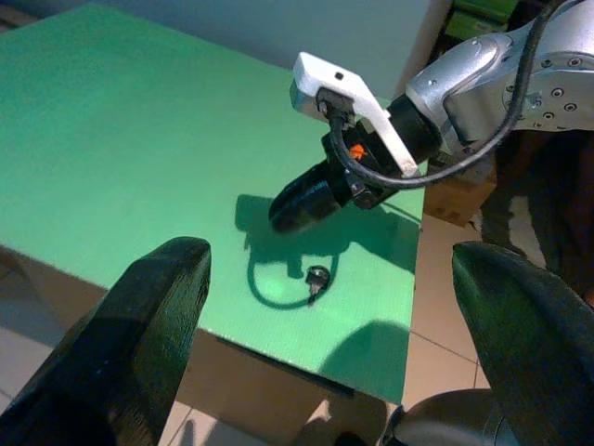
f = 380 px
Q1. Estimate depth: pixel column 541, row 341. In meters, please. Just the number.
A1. 0.067

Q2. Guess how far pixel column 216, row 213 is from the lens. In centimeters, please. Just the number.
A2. 37.2

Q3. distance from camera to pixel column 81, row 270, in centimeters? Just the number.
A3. 30.4

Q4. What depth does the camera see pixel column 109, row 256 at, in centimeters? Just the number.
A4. 31.7

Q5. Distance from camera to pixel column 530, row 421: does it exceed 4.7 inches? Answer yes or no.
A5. no

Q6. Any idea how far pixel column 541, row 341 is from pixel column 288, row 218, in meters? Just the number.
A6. 0.234

